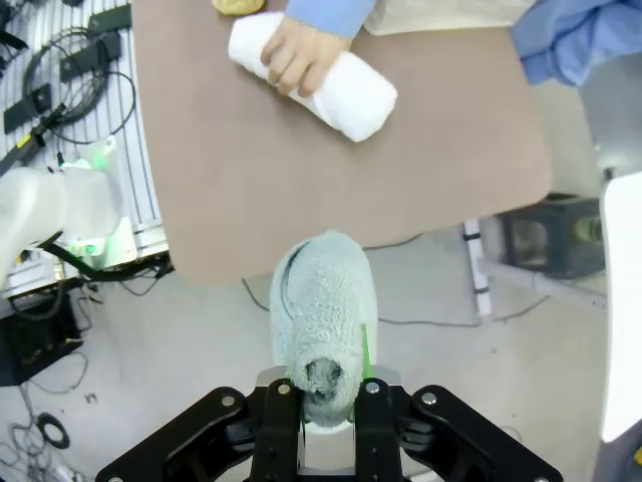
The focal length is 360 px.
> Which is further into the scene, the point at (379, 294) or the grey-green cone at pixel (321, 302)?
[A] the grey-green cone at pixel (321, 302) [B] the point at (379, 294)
B
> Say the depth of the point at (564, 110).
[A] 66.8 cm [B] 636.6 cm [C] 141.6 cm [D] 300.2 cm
C
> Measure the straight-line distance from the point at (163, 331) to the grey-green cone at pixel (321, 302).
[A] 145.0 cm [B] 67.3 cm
A
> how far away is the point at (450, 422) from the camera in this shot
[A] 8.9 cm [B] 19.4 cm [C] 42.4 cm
A
